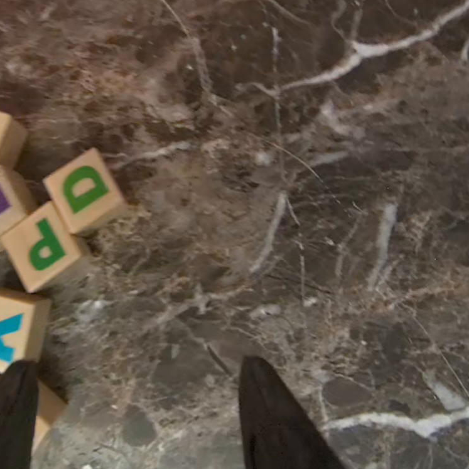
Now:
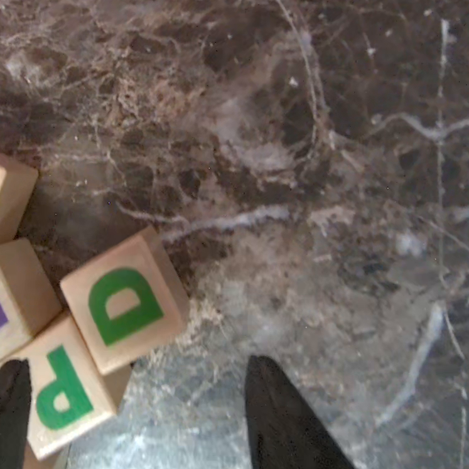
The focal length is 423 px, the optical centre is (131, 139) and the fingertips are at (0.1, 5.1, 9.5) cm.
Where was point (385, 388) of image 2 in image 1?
[254, 248]
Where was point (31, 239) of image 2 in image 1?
[23, 174]
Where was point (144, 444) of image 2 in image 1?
[101, 306]
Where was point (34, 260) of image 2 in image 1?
[25, 185]
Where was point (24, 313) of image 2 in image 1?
[21, 201]
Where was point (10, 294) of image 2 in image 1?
[12, 190]
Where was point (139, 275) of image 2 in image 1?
[95, 170]
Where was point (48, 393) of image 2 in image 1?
[36, 248]
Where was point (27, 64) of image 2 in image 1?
[21, 64]
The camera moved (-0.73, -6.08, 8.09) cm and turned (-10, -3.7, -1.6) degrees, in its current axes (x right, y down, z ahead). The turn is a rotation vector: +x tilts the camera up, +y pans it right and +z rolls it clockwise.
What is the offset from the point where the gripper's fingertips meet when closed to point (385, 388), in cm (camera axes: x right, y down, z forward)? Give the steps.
In image 1: (254, 248)
Lens distortion: small
Corrected for the turn = (254, 248) rotated by (10, 3.7, 1.6) degrees = (278, 177)
Parallax in y = 177 − 388 = -211 px
Pixels from centre = 177 − 139 = 38 px
Depth = (focal length × move down − pixels from centre × move ahead) / parallax = (423 × (-6.08) − 38 × 8.09) / (-211) = (-2571.84 − 307.42) / (-211) = -2879.26 / (-211) = 13.6 cm
Right of the camera ≈ 8.2 cm
Down from the camera ≈ 7.5 cm
From the fingertips = (right, down, depth) − fingertips = (8.2, 7.5, 13.6) − (0.1, 5.1, 9.5) = (8.1, 2.4, 4.1) cm
If I closed now, would that point be between the fingertips? no
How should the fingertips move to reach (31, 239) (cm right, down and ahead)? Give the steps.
In image 1: (23, 174)
Lens distortion: small
Corrected for the turn = (23, 174) rotated by (10, 3.7, 1.6) degrees = (52, 97)
Parallax in y = 97 − 239 = -142 px
Pixels from centre = 97 − 139 = -42 px
Depth = (focal length × move down − pixels from centre × move ahead) / parallax = (423 × (-6.08) − (-42) × 8.09) / (-142) = (-2571.84 − (-339.78)) / (-142) = -2232.06 / (-142) = 15.7 cm
Right of the camera ≈ -3.7 cm
Down from the camera ≈ 3.5 cm
From the fingertips = (right, down, depth) − fingertips = (-3.7, 3.5, 15.7) − (0.1, 5.1, 9.5) = (-3.8, -1.6, 6.2) cm
If I closed now, would that point be between the fingertips? no
